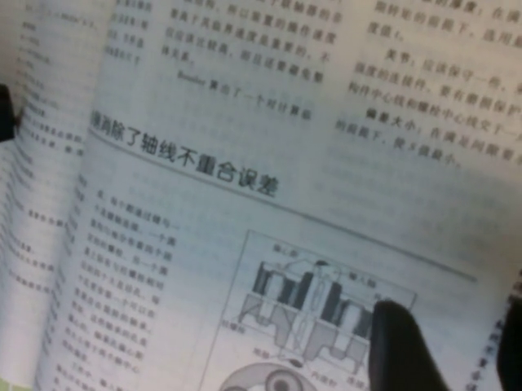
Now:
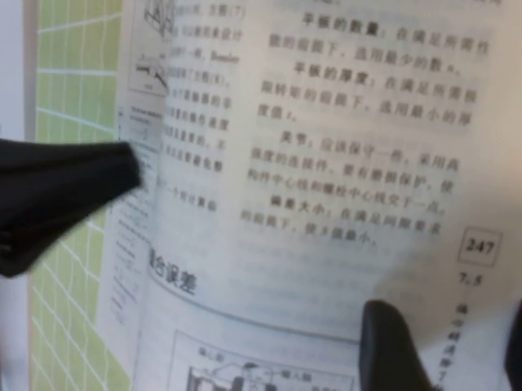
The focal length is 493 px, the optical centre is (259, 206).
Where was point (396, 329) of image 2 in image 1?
on the gripper
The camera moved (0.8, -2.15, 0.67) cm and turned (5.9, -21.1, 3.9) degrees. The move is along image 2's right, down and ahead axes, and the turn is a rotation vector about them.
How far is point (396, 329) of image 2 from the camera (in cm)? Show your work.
Match in image 1: it moves with the camera, so can't triangulate
Depth by eye ≈ 10.0 cm
